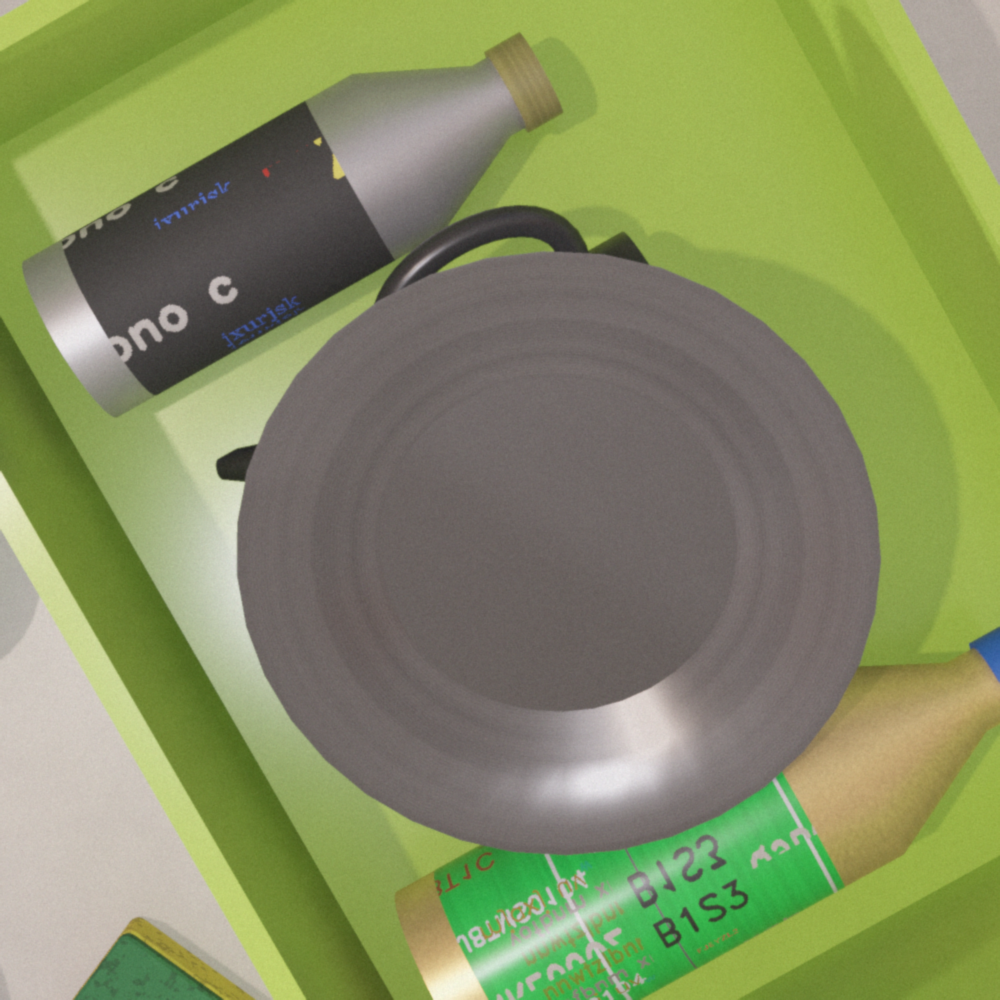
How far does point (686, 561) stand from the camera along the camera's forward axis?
65.1 centimetres

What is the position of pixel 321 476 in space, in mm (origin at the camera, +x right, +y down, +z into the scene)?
(-54, -7, 638)

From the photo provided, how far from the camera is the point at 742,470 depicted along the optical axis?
2.091ft

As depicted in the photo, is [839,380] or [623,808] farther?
[839,380]

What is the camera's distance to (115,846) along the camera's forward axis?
0.745 m

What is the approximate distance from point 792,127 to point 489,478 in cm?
17.8

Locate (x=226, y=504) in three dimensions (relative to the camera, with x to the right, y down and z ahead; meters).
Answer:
(-0.094, 0.002, 0.734)

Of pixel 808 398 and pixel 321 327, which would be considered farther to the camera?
pixel 321 327

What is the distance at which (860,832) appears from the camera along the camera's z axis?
674 mm

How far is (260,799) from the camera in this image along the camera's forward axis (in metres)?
0.713

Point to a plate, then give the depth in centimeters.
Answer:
(558, 553), 65.2 centimeters

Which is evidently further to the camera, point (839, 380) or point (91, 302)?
point (839, 380)

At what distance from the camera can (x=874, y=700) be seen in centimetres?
68.4

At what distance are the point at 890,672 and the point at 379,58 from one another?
268mm

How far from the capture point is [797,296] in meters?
0.729

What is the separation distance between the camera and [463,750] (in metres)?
0.667

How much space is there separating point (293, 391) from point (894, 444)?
226 millimetres

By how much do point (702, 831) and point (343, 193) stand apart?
0.758ft
